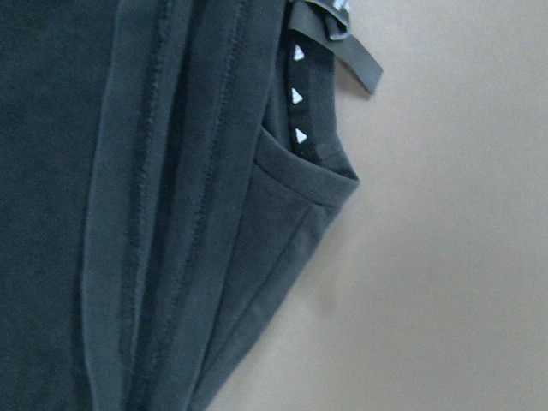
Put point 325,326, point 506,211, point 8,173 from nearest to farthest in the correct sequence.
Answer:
point 8,173, point 325,326, point 506,211

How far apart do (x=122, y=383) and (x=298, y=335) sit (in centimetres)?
8.4

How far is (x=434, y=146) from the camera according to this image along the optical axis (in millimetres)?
213

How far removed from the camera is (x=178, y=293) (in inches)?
6.99

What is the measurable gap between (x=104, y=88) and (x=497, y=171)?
0.208 metres

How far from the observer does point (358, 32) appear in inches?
7.87

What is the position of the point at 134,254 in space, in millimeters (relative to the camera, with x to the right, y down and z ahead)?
(-61, 22, 173)

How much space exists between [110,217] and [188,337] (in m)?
0.064

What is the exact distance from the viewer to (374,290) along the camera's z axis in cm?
21.0

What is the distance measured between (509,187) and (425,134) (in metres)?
0.062

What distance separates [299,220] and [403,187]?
6.5 centimetres

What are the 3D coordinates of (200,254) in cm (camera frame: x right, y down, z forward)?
(-3.4, 2.3, 17.9)

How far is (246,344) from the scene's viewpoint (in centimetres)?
18.7

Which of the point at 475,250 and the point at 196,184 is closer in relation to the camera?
the point at 196,184

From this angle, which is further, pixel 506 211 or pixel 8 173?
pixel 506 211

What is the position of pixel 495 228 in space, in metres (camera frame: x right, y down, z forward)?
(0.125, 0.014, 0.225)

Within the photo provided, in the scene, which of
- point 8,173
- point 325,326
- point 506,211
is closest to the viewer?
point 8,173

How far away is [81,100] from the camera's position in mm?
167

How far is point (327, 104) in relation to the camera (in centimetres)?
19.2

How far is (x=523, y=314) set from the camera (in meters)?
0.233

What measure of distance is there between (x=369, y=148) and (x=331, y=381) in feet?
0.403

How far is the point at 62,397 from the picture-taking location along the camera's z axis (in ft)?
0.562

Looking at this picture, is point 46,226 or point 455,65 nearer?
point 46,226
